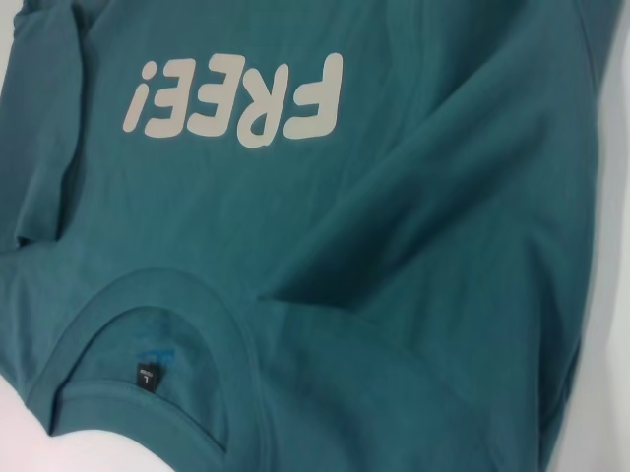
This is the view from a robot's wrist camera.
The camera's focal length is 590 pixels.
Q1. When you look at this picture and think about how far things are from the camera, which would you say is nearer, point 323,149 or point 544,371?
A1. point 544,371

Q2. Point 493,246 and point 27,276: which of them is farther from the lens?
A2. point 27,276

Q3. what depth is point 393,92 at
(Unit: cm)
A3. 31 centimetres

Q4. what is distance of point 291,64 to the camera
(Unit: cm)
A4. 35 centimetres

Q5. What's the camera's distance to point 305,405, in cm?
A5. 29 centimetres

